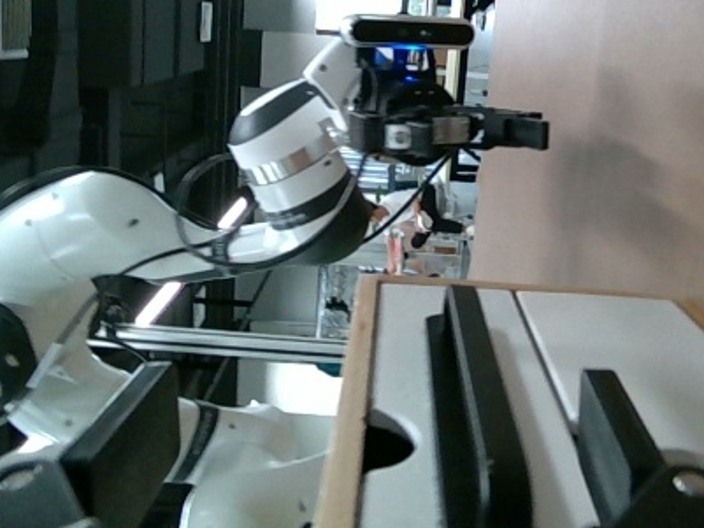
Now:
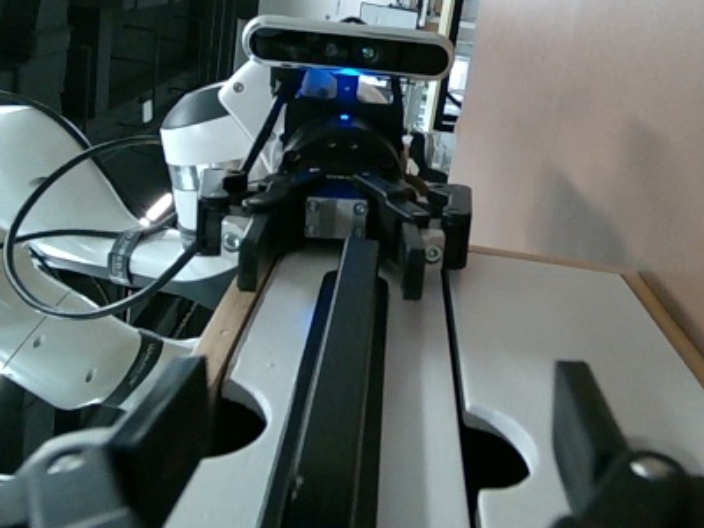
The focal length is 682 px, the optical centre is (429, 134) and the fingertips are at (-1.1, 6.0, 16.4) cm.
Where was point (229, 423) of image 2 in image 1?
[379, 446]
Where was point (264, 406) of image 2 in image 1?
[409, 429]
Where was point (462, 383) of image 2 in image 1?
[561, 398]
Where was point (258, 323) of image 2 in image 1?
[384, 360]
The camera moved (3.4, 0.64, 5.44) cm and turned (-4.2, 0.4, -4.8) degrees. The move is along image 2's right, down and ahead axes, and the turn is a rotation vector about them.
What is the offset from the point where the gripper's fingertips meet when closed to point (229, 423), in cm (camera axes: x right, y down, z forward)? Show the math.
Match in image 1: (379, 446)
Lens distortion: small
With the camera's turn undone = (379, 446) rotated by (4.2, -0.4, 4.8) degrees = (353, 382)
Shift in x = 353 - 229 = 124 px
Pixels from centre = 353 - 429 = -76 px
Depth = (focal length * move right - pixels from centre * move ahead) / shift = (682 * 3.4 - (-76) * 5.44) / 124 = (2318.8 - (-413.44)) / 124 = 2732.24 / 124 = 22.0 cm
Right of the camera = (x - centre x) * depth / focal length = (229 - 429) * 22.0 / 682 = -6.5 cm
Down from the camera = (y - centre y) * depth / focal length = (423 - 134) * 22.0 / 682 = 9.3 cm
Offset = (right, down, depth) - fingertips = (-6.5, 9.3, 22.0) - (-1.1, 6.0, 16.4) = (-5.4, 3.3, 5.6) cm
Between the fingers? no
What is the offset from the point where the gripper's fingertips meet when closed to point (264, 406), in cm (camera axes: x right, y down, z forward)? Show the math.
Match in image 1: (409, 429)
Lens distortion: small
With the camera's turn undone = (409, 429) rotated by (4.2, -0.4, 4.8) degrees = (383, 369)
Shift in x = 383 - 264 = 119 px
Pixels from centre = 383 - 429 = -46 px
Depth = (focal length * move right - pixels from centre * move ahead) / shift = (682 * 3.4 - (-46) * 5.44) / 119 = (2318.8 - (-250.24)) / 119 = 2569.04 / 119 = 21.6 cm
Right of the camera = (x - centre x) * depth / focal length = (264 - 429) * 21.6 / 682 = -5.2 cm
Down from the camera = (y - centre y) * depth / focal length = (406 - 134) * 21.6 / 682 = 8.6 cm
Offset = (right, down, depth) - fingertips = (-5.2, 8.6, 21.6) - (-1.1, 6.0, 16.4) = (-4.1, 2.6, 5.2) cm
Between the fingers? no
